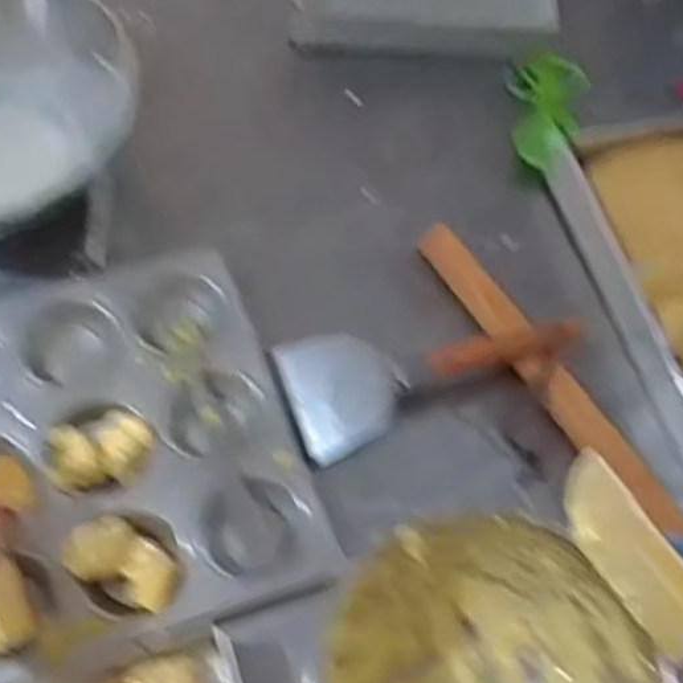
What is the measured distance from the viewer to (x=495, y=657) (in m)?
0.529

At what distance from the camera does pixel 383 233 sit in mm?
657

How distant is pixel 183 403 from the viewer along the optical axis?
55.8 cm

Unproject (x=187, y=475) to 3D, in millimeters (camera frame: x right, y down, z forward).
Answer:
(-102, 89, 530)

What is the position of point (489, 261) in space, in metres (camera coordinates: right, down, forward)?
(0.124, -0.067, 0.720)

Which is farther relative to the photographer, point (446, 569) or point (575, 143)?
point (575, 143)

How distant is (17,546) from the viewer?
1.615ft

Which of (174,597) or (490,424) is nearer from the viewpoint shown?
(174,597)

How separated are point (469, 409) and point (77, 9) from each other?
42.6 centimetres

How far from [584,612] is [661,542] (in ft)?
0.535

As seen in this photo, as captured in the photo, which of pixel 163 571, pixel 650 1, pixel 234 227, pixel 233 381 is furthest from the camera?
pixel 650 1

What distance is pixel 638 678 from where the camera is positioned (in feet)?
1.505

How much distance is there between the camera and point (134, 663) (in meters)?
0.477

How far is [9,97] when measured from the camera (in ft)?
2.114

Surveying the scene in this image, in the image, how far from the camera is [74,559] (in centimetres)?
47.5

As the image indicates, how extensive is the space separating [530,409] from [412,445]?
105 millimetres

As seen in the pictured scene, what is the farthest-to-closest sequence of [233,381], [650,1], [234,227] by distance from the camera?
[650,1] → [234,227] → [233,381]

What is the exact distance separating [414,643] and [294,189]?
14.00 inches

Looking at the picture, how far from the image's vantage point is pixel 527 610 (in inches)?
20.54

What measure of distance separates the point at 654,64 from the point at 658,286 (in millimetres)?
293

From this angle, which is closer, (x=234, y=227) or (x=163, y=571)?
(x=163, y=571)

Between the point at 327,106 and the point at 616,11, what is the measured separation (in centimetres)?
32.9

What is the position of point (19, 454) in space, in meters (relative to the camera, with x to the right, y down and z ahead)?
(-0.213, 0.075, 0.517)
